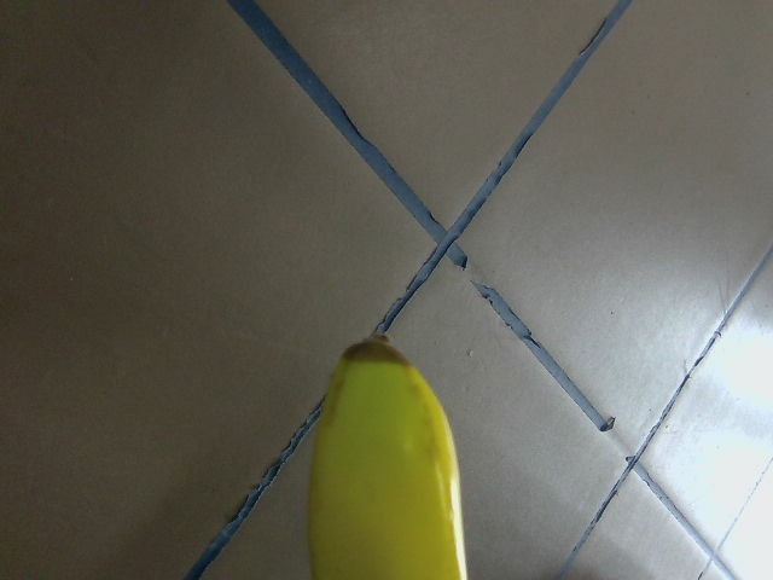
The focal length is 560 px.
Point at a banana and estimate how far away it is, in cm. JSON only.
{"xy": [384, 508], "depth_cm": 14.0}
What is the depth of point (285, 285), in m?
0.308
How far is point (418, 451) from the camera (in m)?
0.146
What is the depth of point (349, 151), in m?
0.307
